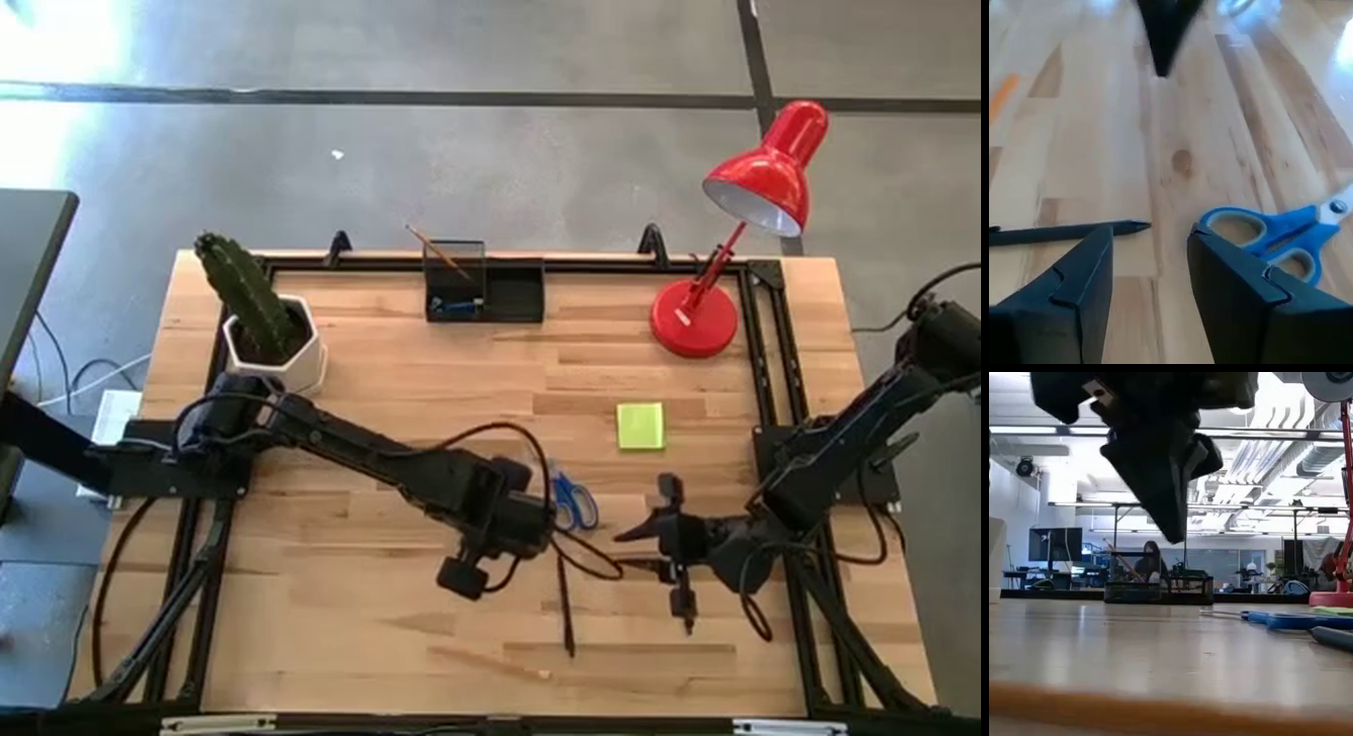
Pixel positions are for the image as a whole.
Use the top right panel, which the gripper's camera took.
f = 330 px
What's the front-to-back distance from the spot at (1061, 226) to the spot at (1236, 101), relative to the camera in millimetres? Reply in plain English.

The gap is 124 mm.

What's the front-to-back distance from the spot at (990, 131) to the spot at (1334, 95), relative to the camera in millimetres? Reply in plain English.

The gap is 85 mm.

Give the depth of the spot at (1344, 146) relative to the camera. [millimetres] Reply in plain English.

The spot at (1344, 146) sits about 322 mm away.

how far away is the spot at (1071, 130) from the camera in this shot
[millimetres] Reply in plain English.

Roughly 300 mm.

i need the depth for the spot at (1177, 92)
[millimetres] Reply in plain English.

Estimated at 353 mm.

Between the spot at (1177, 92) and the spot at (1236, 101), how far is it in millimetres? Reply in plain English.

~61 mm

